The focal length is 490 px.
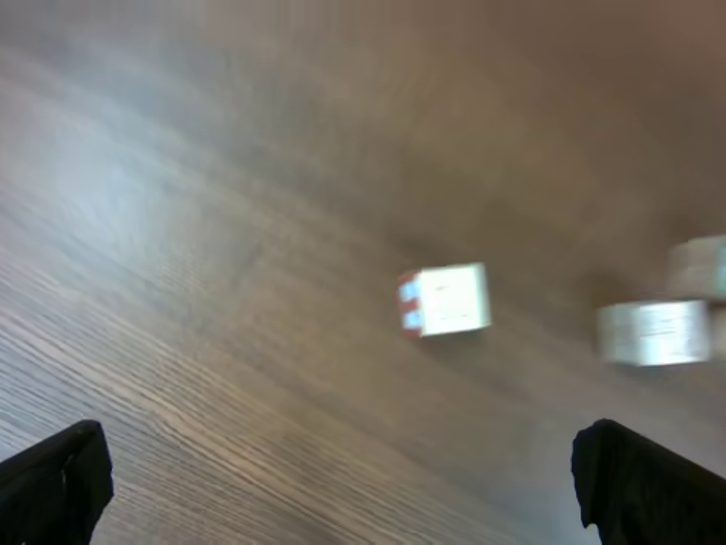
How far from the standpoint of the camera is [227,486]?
0.775 ft

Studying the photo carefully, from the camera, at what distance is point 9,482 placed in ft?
0.22

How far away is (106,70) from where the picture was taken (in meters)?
0.24

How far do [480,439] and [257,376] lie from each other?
0.12m

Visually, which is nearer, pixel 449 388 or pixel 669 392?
pixel 449 388

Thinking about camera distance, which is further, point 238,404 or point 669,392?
point 669,392

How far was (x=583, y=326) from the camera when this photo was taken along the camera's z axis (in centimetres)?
27.8

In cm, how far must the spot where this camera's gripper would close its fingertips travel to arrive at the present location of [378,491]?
17.3

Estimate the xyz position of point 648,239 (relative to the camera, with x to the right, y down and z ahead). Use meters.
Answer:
(0.167, -0.019, 0.290)

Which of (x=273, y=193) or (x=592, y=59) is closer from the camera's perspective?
(x=273, y=193)

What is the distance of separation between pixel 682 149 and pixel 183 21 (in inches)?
11.69

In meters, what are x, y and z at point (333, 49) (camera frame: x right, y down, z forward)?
(-0.016, -0.121, 0.266)

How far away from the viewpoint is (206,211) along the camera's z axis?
246 mm

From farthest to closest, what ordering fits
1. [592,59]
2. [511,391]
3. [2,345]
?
[592,59], [511,391], [2,345]

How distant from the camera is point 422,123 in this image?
0.891 feet

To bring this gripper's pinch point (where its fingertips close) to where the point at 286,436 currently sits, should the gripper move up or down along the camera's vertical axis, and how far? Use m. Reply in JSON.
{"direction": "down", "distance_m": 0.048}

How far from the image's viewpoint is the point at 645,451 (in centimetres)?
8.0

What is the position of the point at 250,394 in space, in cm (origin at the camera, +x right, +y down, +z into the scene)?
(-5.6, 6.0, 24.2)

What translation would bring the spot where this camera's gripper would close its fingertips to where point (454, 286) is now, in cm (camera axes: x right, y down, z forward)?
(4.6, -2.7, 13.9)

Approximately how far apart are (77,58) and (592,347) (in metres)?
0.31

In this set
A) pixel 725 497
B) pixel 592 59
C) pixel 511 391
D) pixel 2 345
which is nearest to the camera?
pixel 725 497

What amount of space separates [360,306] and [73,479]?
0.18m

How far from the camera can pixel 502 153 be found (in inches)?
10.97

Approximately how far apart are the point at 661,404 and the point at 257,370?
0.749 ft

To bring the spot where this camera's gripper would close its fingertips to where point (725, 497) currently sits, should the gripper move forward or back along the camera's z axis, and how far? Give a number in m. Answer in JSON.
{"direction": "back", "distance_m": 0.030}

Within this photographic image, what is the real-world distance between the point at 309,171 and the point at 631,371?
21.2 centimetres

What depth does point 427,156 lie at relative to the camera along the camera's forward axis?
27.0 centimetres
